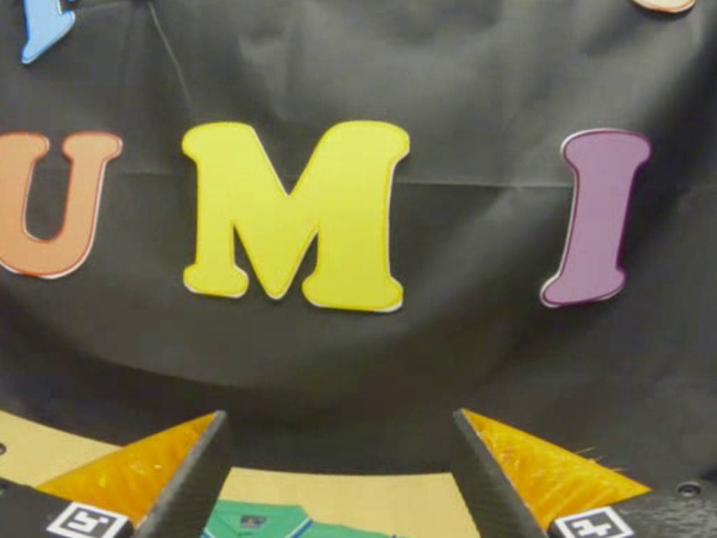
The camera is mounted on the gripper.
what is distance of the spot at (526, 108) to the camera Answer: 60.4 centimeters
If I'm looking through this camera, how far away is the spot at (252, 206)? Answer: 64.5 centimeters
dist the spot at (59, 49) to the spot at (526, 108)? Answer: 87.7 centimeters
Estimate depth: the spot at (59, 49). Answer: 63.6 centimeters
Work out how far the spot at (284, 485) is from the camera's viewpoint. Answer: 65.2 centimeters
